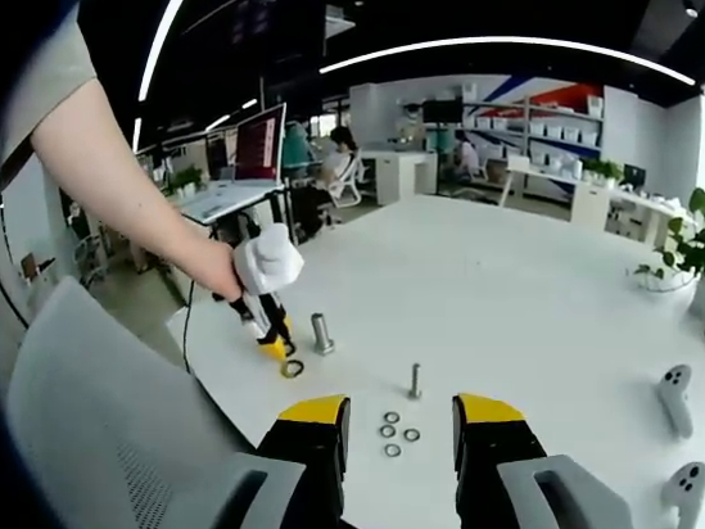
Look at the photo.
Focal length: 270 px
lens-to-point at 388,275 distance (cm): 58.2
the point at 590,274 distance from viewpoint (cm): 48.6
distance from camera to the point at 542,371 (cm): 28.9
